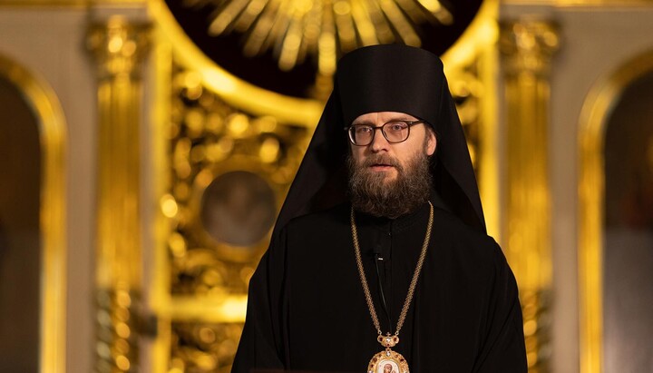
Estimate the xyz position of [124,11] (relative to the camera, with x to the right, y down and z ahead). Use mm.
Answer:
(-1051, -911, 14077)

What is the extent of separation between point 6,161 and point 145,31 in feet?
3.29

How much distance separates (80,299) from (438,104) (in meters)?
6.17

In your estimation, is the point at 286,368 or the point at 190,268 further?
the point at 190,268

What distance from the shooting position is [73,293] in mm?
13908

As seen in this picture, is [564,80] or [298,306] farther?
[564,80]

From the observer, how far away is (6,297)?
1405 centimetres

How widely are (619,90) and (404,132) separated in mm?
6491

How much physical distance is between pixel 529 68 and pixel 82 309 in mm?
2610

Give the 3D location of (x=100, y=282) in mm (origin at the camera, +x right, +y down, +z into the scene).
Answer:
(-1150, 489, 13739)

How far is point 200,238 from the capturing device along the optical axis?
559 inches

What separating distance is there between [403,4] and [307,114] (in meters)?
0.77

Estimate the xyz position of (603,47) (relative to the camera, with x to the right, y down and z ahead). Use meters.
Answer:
(1.45, -0.73, 14.15)

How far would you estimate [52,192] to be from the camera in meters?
14.0

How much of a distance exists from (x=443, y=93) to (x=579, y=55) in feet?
20.2

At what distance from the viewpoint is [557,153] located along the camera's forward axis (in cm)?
1398

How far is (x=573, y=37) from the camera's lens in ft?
46.5

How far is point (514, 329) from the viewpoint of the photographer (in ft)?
25.0

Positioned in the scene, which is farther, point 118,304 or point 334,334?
point 118,304

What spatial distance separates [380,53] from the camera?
810 centimetres

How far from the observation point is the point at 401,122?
7756 millimetres
